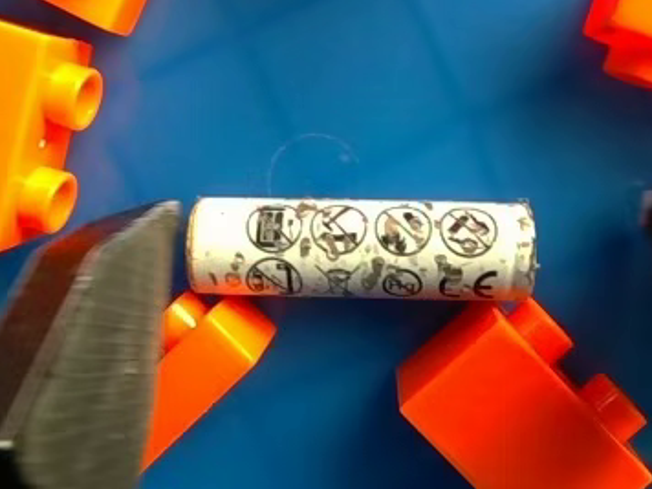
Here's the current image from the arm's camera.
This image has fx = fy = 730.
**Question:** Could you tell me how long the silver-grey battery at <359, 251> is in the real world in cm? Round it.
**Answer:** 5

